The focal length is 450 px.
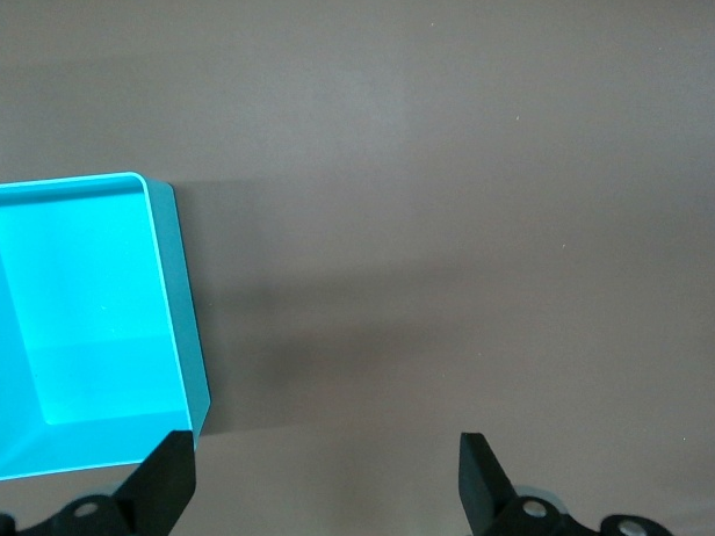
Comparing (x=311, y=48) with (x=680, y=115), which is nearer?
(x=311, y=48)

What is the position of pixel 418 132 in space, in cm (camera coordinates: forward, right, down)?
(54.7, 7.4, -16.4)

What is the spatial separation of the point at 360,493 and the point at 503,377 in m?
0.266

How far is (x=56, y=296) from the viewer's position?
0.562 metres

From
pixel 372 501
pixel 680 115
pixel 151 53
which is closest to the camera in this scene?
pixel 151 53

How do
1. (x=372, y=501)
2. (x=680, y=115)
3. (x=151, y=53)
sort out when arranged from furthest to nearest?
(x=372, y=501)
(x=680, y=115)
(x=151, y=53)

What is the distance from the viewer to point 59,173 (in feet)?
1.753

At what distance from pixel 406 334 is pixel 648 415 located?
383 mm

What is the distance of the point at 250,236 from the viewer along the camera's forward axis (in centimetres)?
56.2

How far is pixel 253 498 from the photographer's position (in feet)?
2.098

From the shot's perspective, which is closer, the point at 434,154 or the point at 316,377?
the point at 434,154

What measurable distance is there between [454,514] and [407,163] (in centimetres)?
51.7

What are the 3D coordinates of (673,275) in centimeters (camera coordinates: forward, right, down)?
(60.4, 42.9, 1.0)

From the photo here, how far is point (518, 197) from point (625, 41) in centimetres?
22.0

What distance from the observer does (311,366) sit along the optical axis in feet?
1.975

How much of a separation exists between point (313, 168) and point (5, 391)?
1.502 feet

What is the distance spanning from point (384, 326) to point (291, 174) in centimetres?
22.9

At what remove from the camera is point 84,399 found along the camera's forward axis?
1.939ft

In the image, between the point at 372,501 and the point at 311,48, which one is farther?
the point at 372,501

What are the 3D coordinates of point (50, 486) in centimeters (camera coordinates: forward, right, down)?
(61.7, -42.7, 30.4)

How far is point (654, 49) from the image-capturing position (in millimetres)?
542

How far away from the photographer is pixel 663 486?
2.213 feet

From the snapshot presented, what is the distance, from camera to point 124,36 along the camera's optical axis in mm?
508
